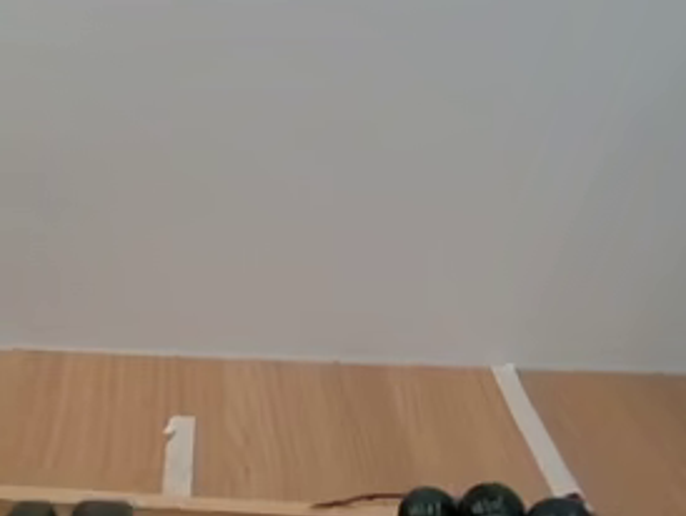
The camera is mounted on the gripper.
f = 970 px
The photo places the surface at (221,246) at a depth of 47.7 cm.
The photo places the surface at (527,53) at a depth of 46.0 cm.
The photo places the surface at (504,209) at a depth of 48.6 cm.
